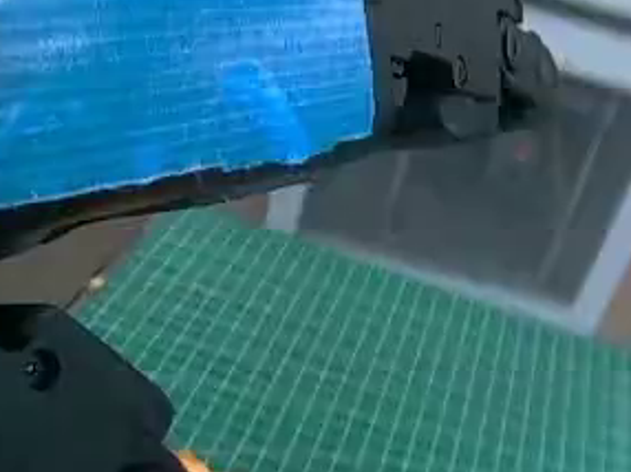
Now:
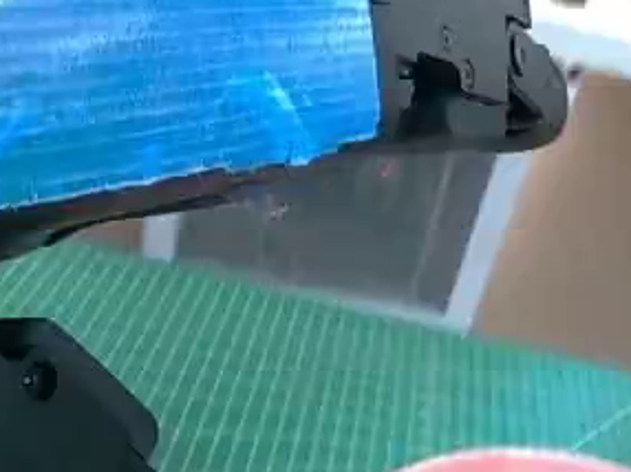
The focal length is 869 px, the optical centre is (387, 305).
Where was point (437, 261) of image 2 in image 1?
[572, 254]
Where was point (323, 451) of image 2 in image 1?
out of view
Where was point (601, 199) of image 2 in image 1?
out of view
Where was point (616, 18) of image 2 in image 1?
out of view
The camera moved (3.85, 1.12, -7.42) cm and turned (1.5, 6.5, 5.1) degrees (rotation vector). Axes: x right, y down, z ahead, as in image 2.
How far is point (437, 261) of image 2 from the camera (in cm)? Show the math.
Same point in image 1: (572, 254)
Lens distortion: small
With the camera's turn undone = (572, 254) rotated by (-1.5, -6.5, -5.1) degrees = (467, 266)
Shift in x = 467 − 437 = 30 px
Pixels from centre = 467 − 387 = 80 px
Depth = (focal length × move right − pixels from centre × move ahead) ÷ shift = (869 × 3.85 − 80 × (-7.42)) ÷ 30 = (3345.65 − (-593.6)) ÷ 30 = 3939.25 ÷ 30 = 131.3 cm
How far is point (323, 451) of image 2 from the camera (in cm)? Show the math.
Same point in image 1: out of view, so can't triangulate
Depth by eye ≈ 44.9 cm
